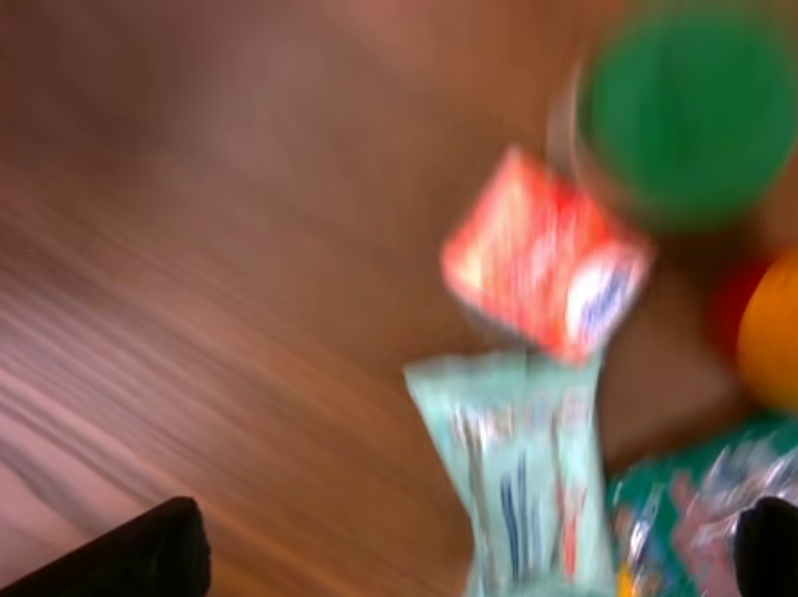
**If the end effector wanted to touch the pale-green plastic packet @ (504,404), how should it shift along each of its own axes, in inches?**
right by 0.4 inches, down by 2.4 inches, forward by 5.0 inches

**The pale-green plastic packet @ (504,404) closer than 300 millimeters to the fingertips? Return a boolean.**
true

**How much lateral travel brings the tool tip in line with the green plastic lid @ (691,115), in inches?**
right by 2.4 inches

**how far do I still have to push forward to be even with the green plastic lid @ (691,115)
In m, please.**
0.107 meters

